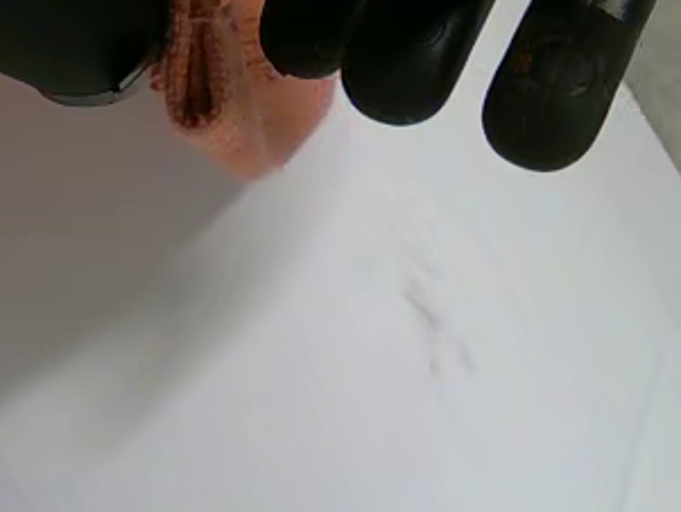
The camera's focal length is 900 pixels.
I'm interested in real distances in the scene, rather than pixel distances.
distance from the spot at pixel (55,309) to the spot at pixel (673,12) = 52.2 centimetres
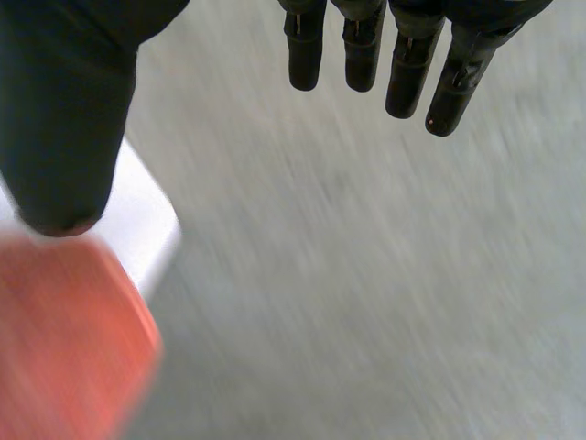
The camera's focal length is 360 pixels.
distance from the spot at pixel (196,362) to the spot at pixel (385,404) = 46.3 centimetres
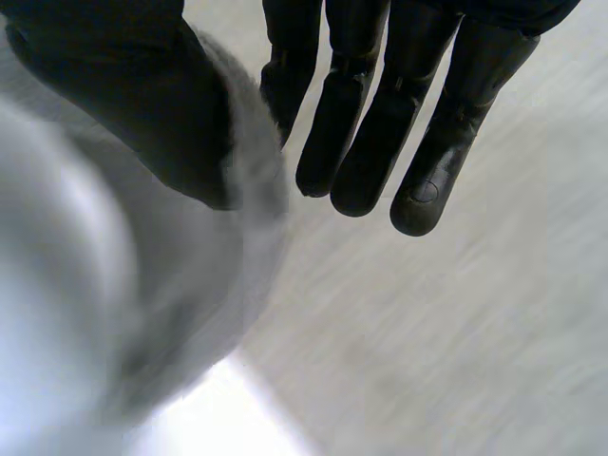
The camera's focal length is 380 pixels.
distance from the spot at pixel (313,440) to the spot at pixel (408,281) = 26.4 centimetres
